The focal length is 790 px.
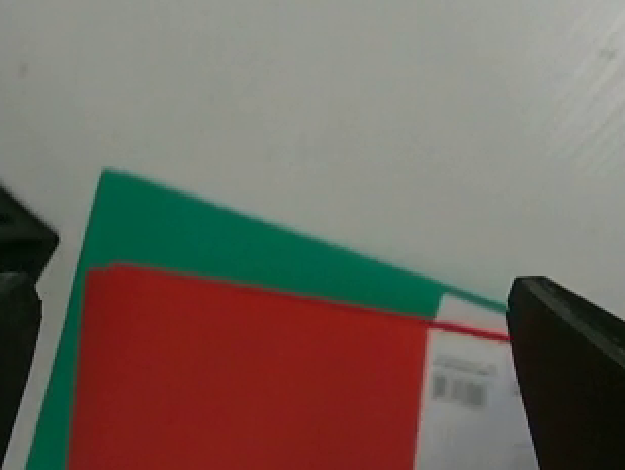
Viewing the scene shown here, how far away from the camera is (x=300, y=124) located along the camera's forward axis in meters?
0.39

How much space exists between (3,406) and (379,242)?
0.26m

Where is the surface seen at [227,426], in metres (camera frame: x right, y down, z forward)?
(-0.042, 0.094, 0.393)

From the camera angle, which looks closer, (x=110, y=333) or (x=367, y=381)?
(x=367, y=381)

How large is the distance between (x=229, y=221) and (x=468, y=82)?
13.7 centimetres

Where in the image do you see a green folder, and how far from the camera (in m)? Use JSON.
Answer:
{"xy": [154, 231], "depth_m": 0.419}

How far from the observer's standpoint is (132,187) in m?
0.42

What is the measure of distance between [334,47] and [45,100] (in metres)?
0.17

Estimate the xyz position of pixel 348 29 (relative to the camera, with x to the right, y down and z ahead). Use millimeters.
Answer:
(17, -99, 378)

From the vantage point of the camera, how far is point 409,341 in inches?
13.59

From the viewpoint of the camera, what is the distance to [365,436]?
356 millimetres

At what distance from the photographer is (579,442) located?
0.12m

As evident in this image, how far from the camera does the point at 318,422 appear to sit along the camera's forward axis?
14.49 inches

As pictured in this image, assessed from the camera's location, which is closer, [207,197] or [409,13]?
[409,13]

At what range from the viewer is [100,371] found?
0.43 metres

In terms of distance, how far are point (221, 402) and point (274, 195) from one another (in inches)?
4.15

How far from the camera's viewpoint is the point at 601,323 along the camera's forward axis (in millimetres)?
115

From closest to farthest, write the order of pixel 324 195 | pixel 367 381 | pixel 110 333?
pixel 367 381
pixel 324 195
pixel 110 333
